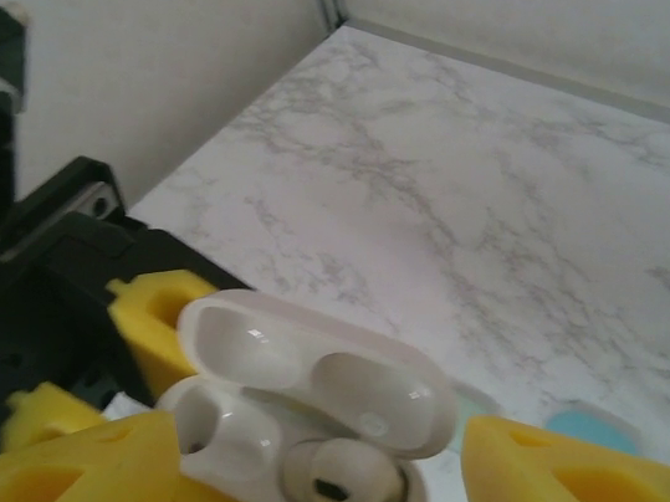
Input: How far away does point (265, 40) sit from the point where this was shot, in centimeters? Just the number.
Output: 77.6
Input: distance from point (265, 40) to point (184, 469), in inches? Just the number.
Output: 30.8
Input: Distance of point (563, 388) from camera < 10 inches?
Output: No.
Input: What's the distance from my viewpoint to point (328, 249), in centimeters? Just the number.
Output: 54.1
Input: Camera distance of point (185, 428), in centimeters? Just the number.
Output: 10.4
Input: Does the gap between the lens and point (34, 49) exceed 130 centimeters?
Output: No.
